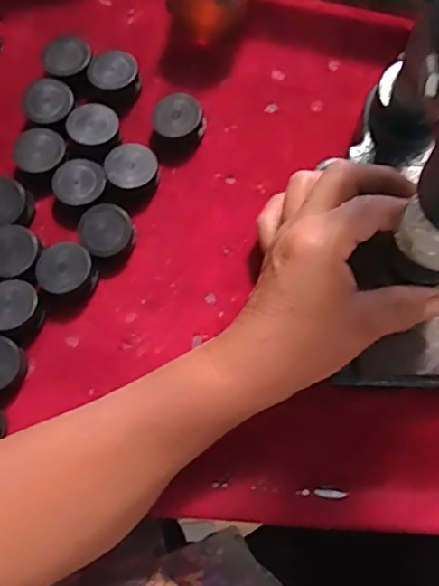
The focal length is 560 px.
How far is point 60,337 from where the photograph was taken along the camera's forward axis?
0.357 m

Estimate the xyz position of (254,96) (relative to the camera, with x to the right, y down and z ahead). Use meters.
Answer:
(0.026, -0.136, 0.391)

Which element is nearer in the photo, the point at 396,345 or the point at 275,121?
the point at 396,345

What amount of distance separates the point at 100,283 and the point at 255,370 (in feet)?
0.454

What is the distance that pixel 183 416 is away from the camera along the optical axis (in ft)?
0.895

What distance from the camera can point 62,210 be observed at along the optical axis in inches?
14.93

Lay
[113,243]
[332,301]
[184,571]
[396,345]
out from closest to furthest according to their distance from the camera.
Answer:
[332,301], [396,345], [113,243], [184,571]

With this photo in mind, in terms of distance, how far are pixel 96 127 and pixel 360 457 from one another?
269 millimetres

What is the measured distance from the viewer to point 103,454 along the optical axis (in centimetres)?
27.5

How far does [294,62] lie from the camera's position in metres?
0.397

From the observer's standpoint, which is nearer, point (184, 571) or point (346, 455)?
point (346, 455)

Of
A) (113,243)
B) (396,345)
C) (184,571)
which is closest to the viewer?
(396,345)

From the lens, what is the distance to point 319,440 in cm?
32.5

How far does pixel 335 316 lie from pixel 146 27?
27.4cm

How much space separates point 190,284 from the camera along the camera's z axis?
1.182 feet

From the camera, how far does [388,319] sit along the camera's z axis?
11.12 inches

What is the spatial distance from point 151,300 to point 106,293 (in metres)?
0.029

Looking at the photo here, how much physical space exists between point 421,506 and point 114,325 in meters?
0.217

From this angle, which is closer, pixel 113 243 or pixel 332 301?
pixel 332 301

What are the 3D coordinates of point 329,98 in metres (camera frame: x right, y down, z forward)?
(0.078, -0.135, 0.388)

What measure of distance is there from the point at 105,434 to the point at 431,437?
0.191 metres

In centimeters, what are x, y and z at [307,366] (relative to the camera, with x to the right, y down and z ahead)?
(4.6, 3.8, 27.7)

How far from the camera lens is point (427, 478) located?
31.9 centimetres
